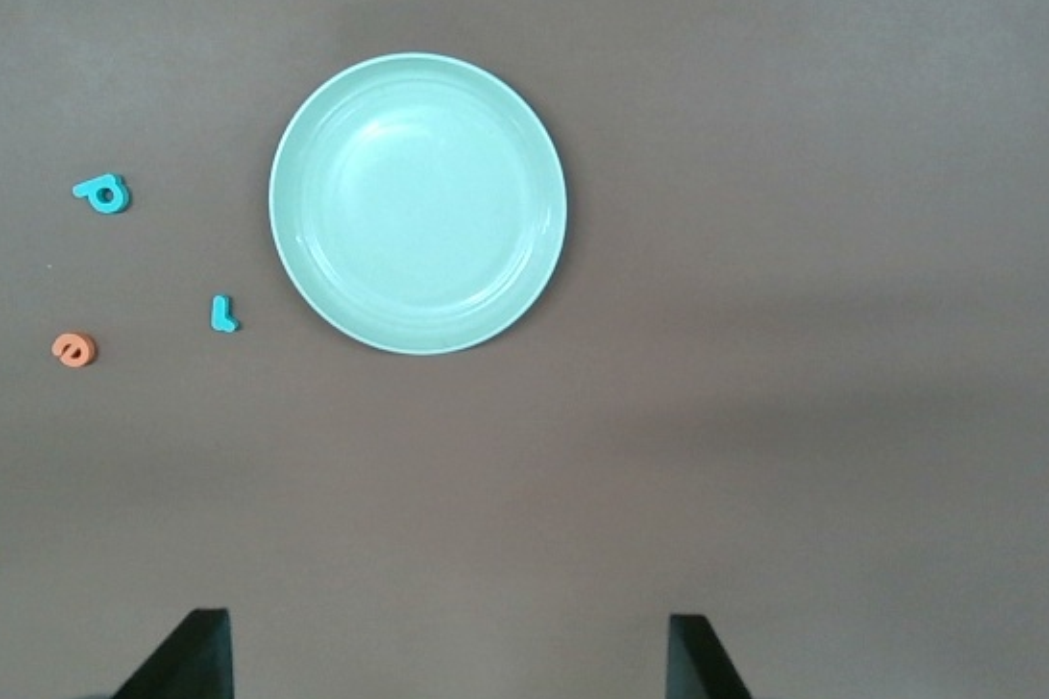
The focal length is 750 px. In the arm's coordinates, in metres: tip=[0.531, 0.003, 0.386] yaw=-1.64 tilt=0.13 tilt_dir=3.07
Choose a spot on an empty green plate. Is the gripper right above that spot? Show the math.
Empty green plate: pixel (415, 206)
Where the gripper would land: (485, 314)
Offset right in the picture ≈ -0.047 m
Offset up in the picture ≈ 0.075 m
Picture right, in the arm's axes = (cos(yaw), sin(yaw)) = (cos(-1.64), sin(-1.64)) = (-0.069, -0.998)
Picture up, in the arm's axes = (-sin(yaw), cos(yaw)) = (0.998, -0.069)
Move = offset right × picture right + offset up × picture up = -0.047 × (-0.069, -0.998) + 0.075 × (0.998, -0.069) = (0.078, 0.042) m
Goal = tip + move = (0.531, 0.003) + (0.078, 0.042) = (0.609, 0.045) m
Distance to move = √(0.078² + 0.042²) = 0.089 m
Lined up (within 0.02 m)? 0.089 ≥ 0.02, so no
